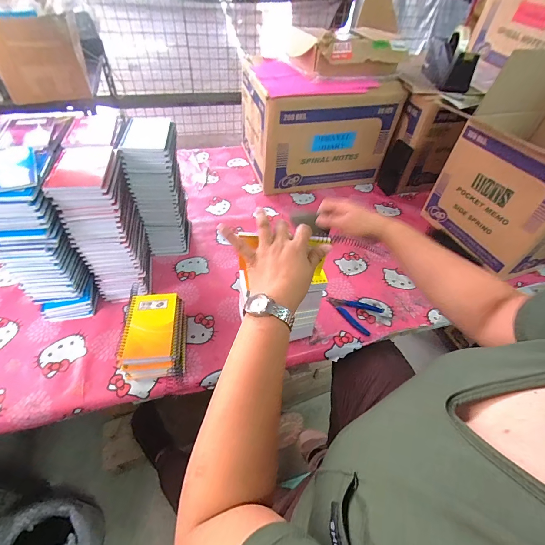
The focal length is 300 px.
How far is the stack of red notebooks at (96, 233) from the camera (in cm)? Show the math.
Edges: (72, 147), (126, 299)
True size parallel to the image plane ≈ 32.3 cm
Size in the image = √((126 - 72)² + (299 - 147)²) = 161 px
Depth = focal length × true size / size in the image = 300 × 32.3 / 161 = 60.2 cm
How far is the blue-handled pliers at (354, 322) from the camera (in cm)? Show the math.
Edges: (328, 299), (384, 311)
True size parallel to the image plane ≈ 13.2 cm
Size in the image = √((384 - 328)² + (311 - 299)²) = 57 px
Depth = focal length × true size / size in the image = 300 × 13.2 / 57 = 69.5 cm
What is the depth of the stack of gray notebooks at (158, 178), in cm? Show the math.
Edges: (144, 117), (164, 255)
True size parallel to the image plane ≈ 32.3 cm
Size in the image = √((164 - 144)² + (255 - 117)²) = 139 px
Depth = focal length × true size / size in the image = 300 × 32.3 / 139 = 69.7 cm
